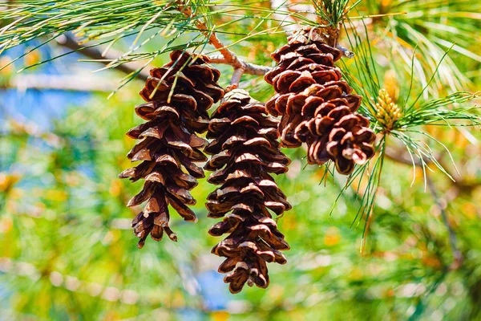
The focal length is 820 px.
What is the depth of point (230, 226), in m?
0.562
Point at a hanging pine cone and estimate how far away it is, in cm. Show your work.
Location: (246, 188)
Opposite edges: (241, 91), (251, 285)
Size in the image = sqrt((251 - 241)^2 + (285 - 91)^2) = 194 px
Physical size: about 13.5 cm
Depth = focal length * physical size / size in the image = 820 * 13.5 / 194 = 57.1 cm
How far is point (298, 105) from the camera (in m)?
0.546
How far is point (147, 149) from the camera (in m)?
0.572
